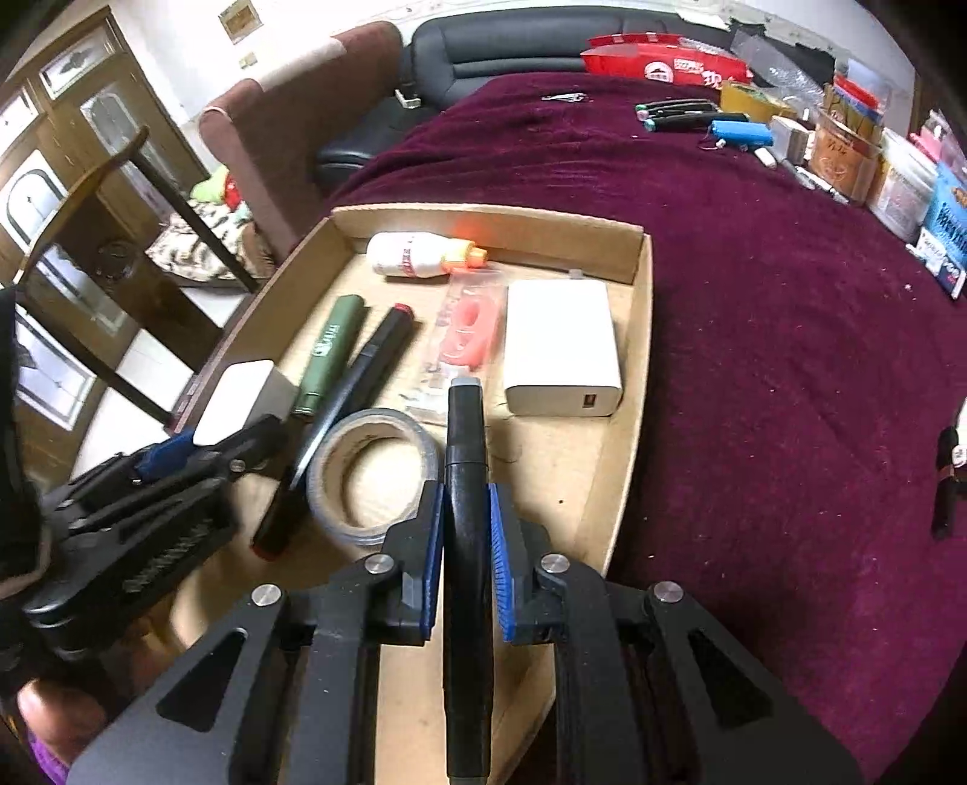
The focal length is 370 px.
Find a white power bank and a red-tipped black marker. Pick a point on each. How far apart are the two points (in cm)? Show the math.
White power bank: pixel (562, 357), depth ≈ 14.1 cm
Red-tipped black marker: pixel (356, 391), depth ≈ 17.2 cm
Difference in the image plane ≈ 9.0 cm
Depth difference = 17.2 - 14.1 = 3.1 cm
Straight-line distance = sqrt(difference in the image plane^2 + depth difference^2) = sqrt(9.0^2 + 3.1^2) = 9.5 cm
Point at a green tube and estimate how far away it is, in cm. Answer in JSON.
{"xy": [332, 354], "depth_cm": 18.8}
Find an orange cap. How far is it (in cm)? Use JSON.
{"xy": [469, 258], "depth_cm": 19.5}
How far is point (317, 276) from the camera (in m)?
0.228
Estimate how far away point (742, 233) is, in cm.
18.6
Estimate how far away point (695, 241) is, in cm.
19.1
